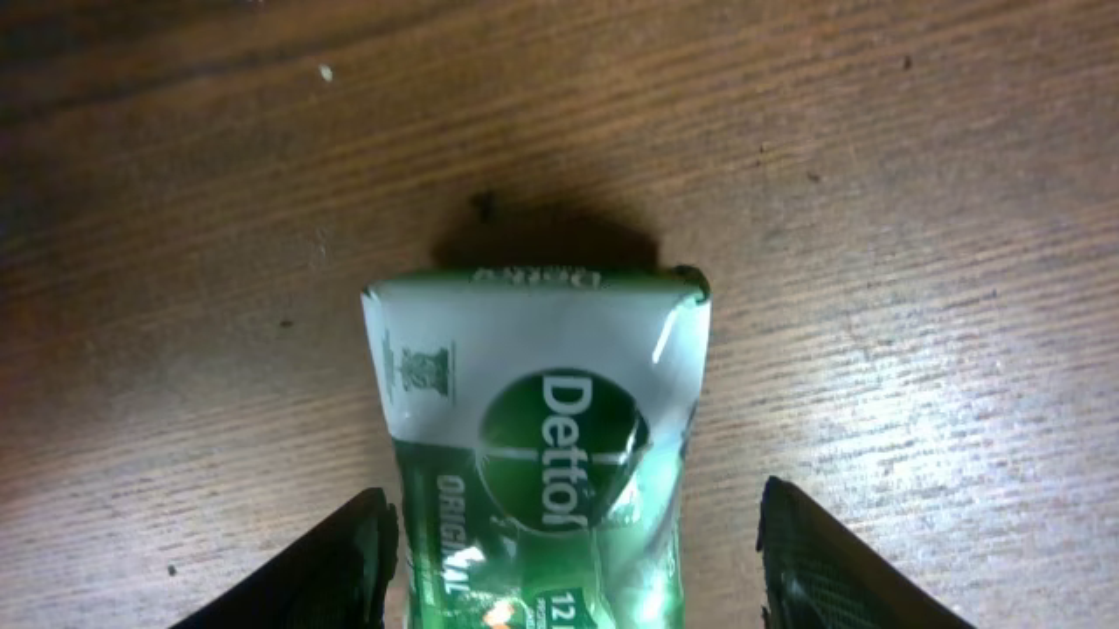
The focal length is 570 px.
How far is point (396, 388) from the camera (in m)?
0.09
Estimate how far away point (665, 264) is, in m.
0.11
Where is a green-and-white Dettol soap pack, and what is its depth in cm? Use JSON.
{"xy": [537, 359], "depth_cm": 8.1}
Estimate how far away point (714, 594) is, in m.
0.13
